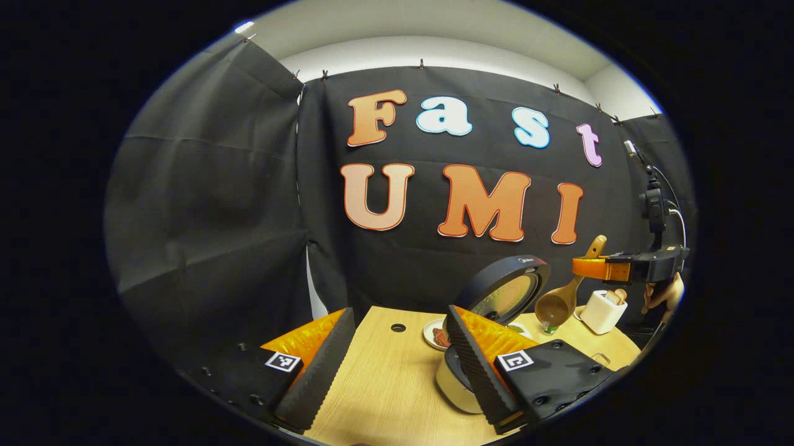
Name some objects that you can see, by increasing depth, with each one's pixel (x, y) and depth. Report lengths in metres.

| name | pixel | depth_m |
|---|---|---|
| blue letter | [531, 131] | 0.633 |
| blue letter | [452, 119] | 0.708 |
| brown letter | [468, 194] | 0.739 |
| brown letter | [368, 110] | 0.773 |
| brown letter | [356, 175] | 0.843 |
| black curtain | [409, 266] | 0.852 |

